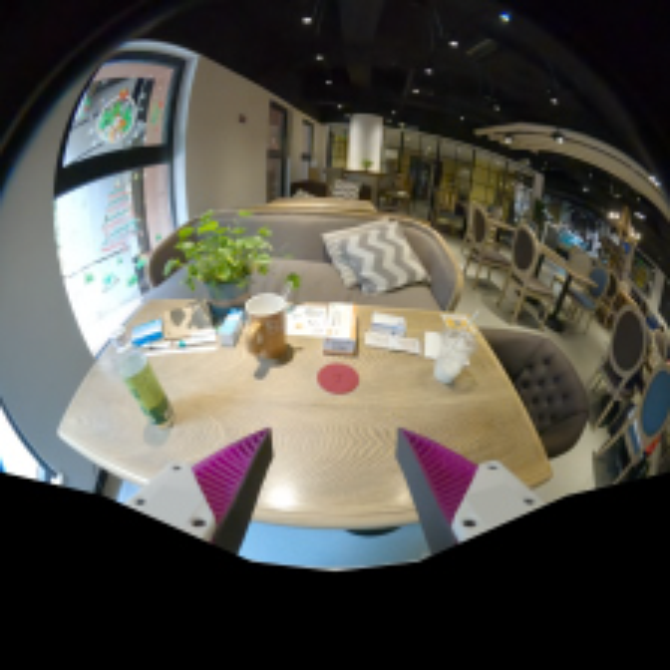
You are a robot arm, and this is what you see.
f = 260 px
Starting at the camera, which would the arm touch after the shorter straight move, the potted plant or the green cup?
Answer:
the green cup
Were this image turned on its side counterclockwise, would the pale mug be shown above or below the green cup?
Answer:
above
Is the potted plant closest to the right or left edge of the photo?
Answer:
left
Would a robot that believes the green cup is further left than the pale mug in this view be mistaken?
Answer:
no
